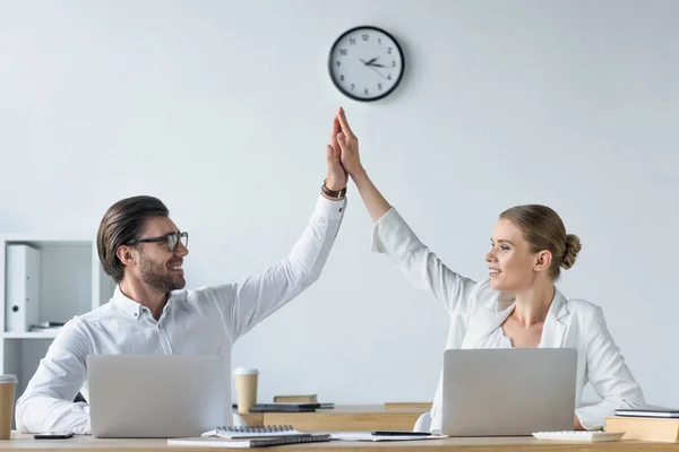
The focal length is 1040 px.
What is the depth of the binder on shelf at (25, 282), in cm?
416.0
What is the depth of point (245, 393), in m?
4.098
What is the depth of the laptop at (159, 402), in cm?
221.3
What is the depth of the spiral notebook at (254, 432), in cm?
214.1
